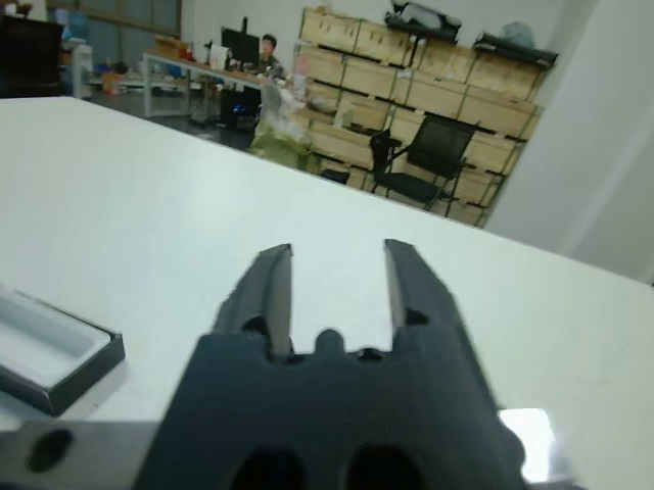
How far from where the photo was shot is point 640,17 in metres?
1.497

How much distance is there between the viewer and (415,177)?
8.096 ft

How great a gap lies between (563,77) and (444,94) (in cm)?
83.9

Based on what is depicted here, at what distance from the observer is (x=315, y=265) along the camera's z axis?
0.352 metres

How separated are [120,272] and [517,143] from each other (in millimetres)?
2842

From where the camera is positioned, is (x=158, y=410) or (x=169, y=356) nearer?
(x=158, y=410)

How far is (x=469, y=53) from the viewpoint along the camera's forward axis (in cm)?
230.3

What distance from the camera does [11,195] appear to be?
323mm

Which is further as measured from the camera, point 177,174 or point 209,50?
point 209,50

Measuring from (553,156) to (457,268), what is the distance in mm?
2128

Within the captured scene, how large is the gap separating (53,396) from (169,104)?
14.548 ft

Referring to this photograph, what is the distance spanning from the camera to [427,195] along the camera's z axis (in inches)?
83.57

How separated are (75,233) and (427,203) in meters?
2.107

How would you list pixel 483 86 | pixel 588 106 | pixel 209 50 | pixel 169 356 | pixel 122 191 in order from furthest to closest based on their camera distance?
pixel 209 50 > pixel 483 86 > pixel 588 106 > pixel 122 191 > pixel 169 356

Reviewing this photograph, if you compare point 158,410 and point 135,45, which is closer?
point 158,410

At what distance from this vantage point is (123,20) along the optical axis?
341.1cm

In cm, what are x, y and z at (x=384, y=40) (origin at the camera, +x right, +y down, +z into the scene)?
(38.8, -182.3, 248.2)

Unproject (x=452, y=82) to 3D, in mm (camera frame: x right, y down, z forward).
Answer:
(913, -1434, 2409)

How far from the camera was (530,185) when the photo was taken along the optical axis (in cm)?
213.9

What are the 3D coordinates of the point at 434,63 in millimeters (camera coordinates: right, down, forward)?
(776, -1583, 2412)

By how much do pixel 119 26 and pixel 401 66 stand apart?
3.368 meters

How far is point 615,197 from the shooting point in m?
1.781

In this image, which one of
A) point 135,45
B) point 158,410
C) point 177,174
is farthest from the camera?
point 135,45
